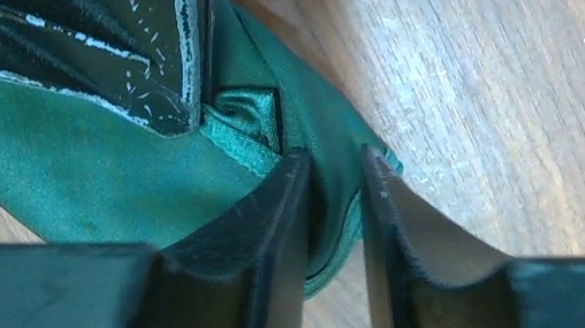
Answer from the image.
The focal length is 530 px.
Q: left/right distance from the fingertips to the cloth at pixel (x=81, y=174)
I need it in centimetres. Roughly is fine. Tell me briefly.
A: Just about 7 centimeters left.
